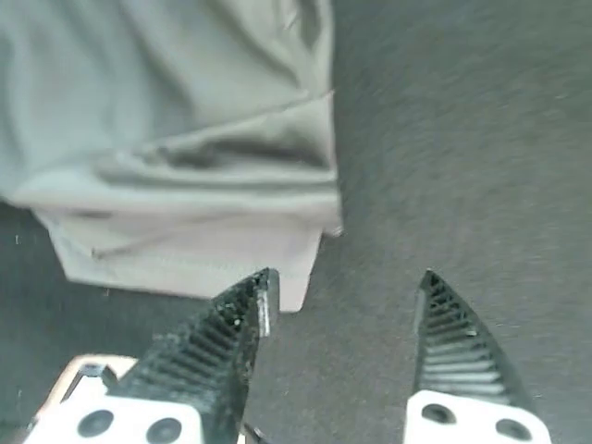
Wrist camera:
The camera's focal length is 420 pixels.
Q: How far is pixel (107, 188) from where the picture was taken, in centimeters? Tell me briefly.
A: The z-distance from the camera to pixel (107, 188) is 17.5 centimeters.
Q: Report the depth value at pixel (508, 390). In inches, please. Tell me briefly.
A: The distance between the lens and pixel (508, 390) is 3.3 inches.
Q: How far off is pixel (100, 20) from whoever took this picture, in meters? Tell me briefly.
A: The range from the camera to pixel (100, 20) is 0.155 meters.
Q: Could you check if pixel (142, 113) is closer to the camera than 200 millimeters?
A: Yes.
